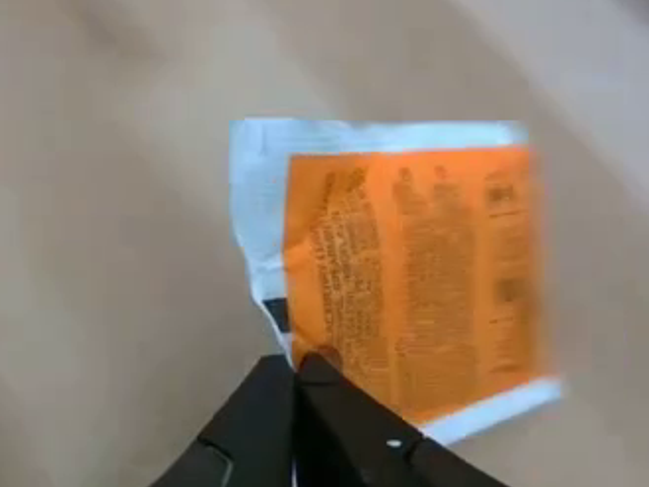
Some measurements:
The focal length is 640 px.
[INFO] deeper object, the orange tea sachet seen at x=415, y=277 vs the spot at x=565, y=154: spot at x=565, y=154
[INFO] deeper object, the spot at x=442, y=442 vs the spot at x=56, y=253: spot at x=56, y=253
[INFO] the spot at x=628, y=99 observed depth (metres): 0.179
